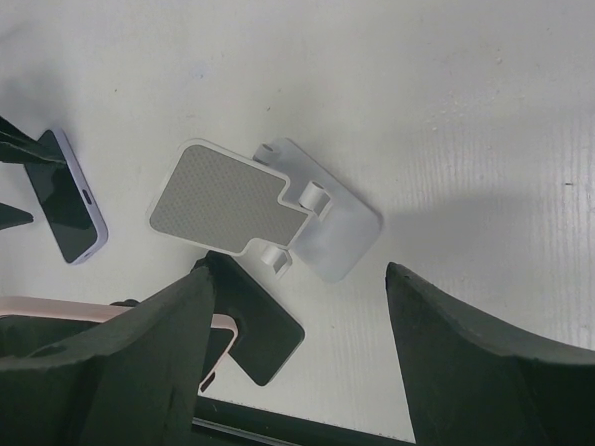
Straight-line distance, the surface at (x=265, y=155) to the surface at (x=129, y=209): 19cm.
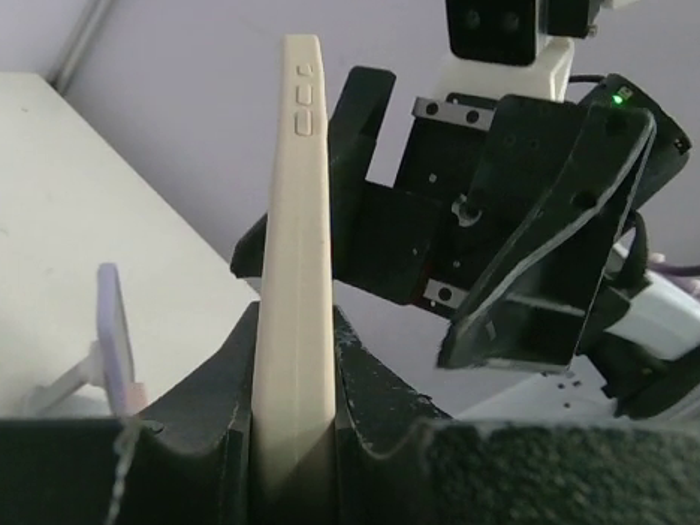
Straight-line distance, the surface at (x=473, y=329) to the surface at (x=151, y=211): 75cm.
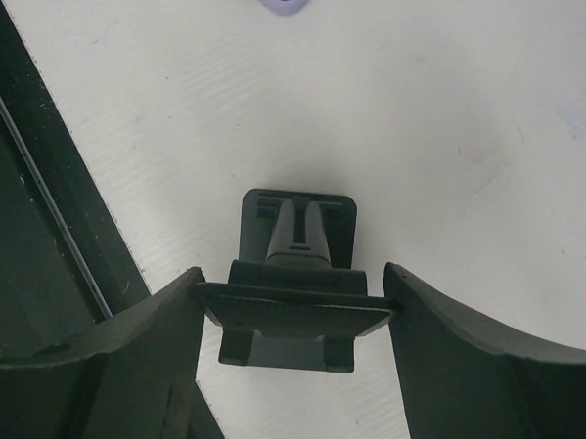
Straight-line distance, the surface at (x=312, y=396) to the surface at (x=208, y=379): 7cm.
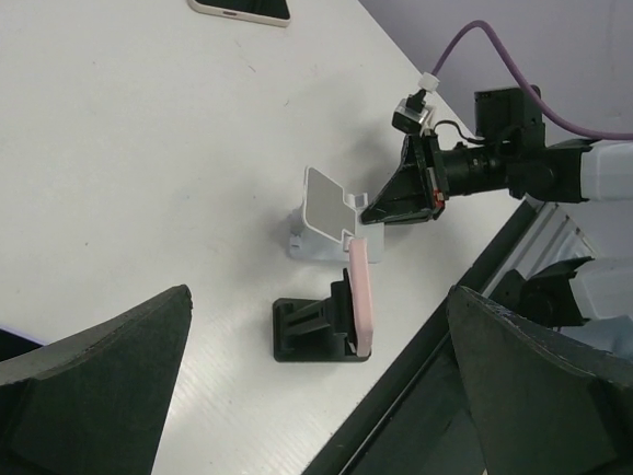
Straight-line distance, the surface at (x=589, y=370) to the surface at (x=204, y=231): 44cm.
